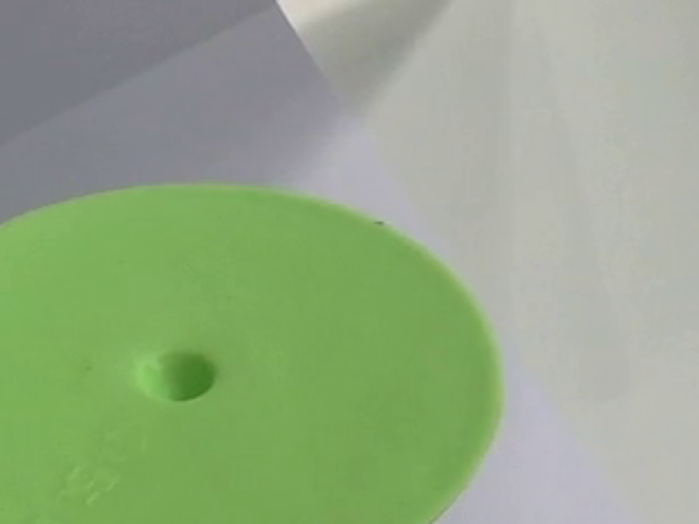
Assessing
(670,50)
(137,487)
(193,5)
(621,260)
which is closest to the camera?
(137,487)

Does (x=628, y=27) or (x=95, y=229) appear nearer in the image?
(x=95, y=229)

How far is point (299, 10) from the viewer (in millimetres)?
1139

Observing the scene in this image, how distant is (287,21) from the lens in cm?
107.8

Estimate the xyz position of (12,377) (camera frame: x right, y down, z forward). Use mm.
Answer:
(-34, 12, 95)

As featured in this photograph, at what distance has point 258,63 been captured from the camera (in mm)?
1050

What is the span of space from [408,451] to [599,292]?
1.019m

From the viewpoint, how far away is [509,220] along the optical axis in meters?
1.092

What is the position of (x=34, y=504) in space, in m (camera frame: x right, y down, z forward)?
(-0.029, 0.022, 0.084)

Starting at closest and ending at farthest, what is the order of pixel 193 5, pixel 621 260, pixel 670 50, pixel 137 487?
pixel 137 487 → pixel 193 5 → pixel 621 260 → pixel 670 50

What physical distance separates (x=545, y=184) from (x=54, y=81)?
53.8 cm

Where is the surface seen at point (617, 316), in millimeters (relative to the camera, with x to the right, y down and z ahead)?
(279, 61, 1071)

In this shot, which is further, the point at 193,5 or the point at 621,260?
the point at 621,260

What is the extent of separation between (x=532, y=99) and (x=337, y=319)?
1077mm

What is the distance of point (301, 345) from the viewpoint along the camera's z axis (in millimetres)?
100

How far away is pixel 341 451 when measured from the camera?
0.299 ft

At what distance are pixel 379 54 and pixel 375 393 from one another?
3.507ft

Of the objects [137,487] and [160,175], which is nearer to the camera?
[137,487]

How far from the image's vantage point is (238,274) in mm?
107

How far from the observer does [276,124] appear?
1.025m

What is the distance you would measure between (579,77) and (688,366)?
0.346 metres

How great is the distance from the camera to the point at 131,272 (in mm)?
107

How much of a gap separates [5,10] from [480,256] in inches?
21.42
